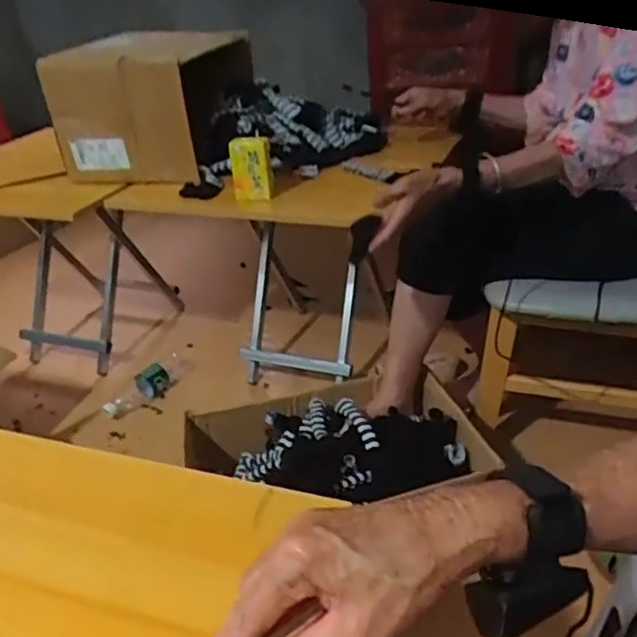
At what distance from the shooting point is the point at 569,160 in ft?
2.974

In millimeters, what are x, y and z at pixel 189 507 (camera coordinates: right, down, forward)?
(-109, 160, 529)

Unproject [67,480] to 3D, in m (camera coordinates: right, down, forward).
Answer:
(-0.228, 0.147, 0.568)

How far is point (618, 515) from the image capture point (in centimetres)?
34.4

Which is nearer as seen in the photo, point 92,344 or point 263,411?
point 263,411

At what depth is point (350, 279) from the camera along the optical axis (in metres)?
1.351

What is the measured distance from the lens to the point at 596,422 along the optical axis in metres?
1.386

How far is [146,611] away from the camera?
1.459 ft

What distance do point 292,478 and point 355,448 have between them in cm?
11.2

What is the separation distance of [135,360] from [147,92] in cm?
77.7

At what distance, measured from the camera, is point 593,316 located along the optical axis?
100.7 centimetres

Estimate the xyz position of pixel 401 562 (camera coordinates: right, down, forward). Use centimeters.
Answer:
(4.0, 11.8, 30.3)

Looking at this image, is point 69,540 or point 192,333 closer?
point 69,540

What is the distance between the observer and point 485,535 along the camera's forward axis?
315mm

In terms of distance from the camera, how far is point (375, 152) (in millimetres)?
1548

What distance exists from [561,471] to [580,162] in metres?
0.647

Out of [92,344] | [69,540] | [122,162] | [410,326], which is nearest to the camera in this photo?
[69,540]

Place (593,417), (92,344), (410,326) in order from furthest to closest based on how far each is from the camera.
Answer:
1. (92,344)
2. (593,417)
3. (410,326)

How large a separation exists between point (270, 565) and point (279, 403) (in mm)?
836

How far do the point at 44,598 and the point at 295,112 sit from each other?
3.369 ft

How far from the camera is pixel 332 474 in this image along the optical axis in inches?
39.08

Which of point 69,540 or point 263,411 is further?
point 263,411

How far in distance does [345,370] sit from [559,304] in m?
0.541
